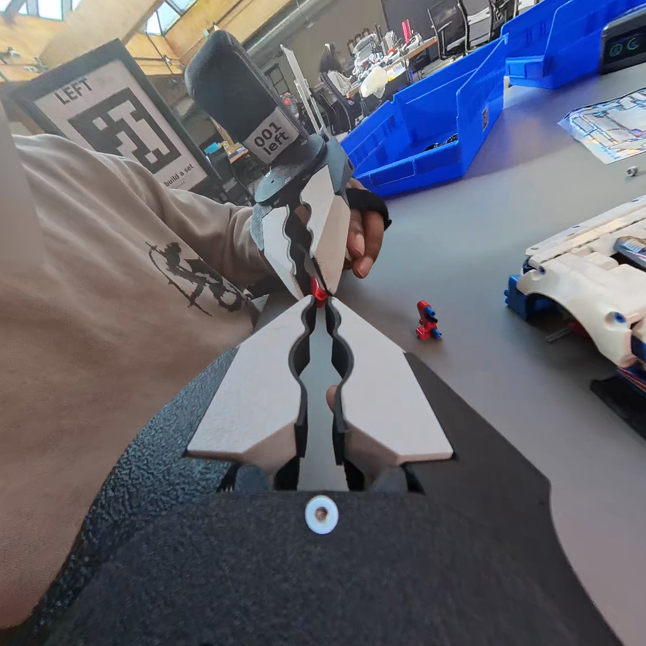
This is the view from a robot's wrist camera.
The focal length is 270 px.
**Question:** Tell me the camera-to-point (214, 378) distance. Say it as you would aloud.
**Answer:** Eighty-four millimetres

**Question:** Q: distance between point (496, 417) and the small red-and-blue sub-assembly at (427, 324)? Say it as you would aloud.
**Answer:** Eighty-one millimetres

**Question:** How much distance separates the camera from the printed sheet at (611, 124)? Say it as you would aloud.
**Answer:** Three hundred six millimetres

